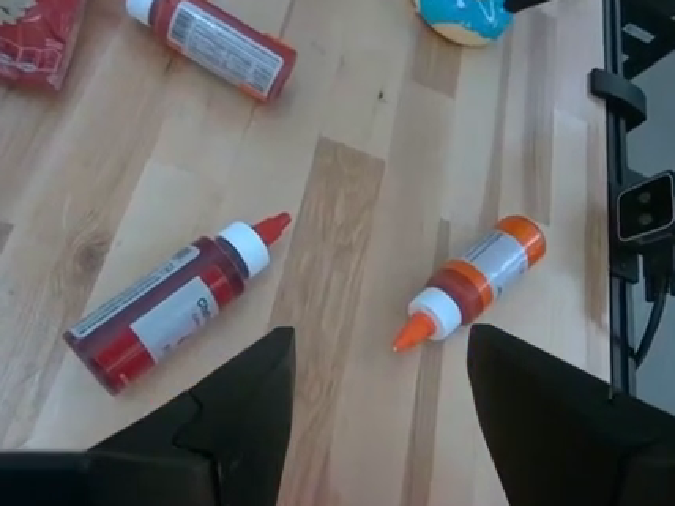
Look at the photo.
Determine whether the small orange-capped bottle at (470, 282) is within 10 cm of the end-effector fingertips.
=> No.
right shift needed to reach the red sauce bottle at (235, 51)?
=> No.
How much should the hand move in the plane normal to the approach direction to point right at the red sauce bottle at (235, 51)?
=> Shift 3 in to the left and 3 in up.
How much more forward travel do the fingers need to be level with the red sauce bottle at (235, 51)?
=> It's 8 in.
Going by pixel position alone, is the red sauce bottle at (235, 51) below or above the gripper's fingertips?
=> The red sauce bottle at (235, 51) appears above the gripper's fingertips in the picture.
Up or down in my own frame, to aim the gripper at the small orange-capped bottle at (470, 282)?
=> It's down.
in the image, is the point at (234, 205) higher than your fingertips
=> Yes.
